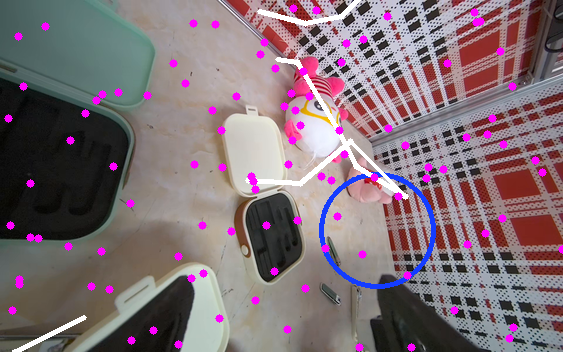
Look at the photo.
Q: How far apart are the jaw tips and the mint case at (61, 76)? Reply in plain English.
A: The gap is 22.8 cm.
